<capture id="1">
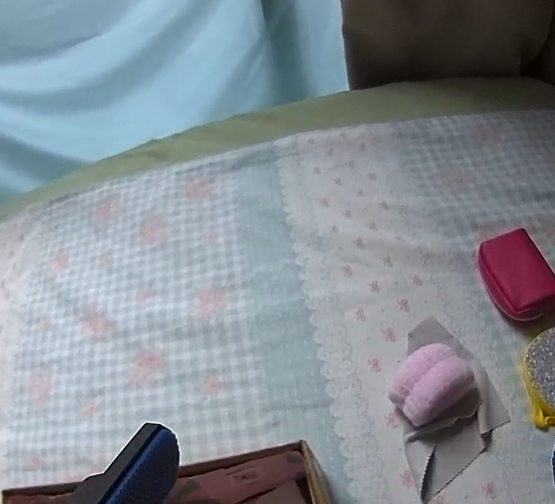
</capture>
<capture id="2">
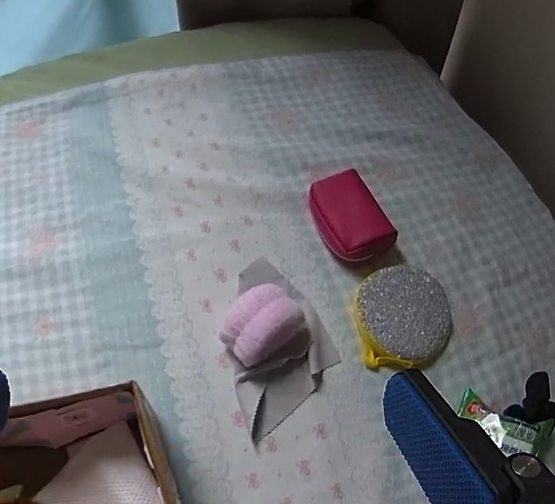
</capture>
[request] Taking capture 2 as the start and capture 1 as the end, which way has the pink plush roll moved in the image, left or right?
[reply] right
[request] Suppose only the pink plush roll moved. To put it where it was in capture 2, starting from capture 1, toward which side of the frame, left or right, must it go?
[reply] left
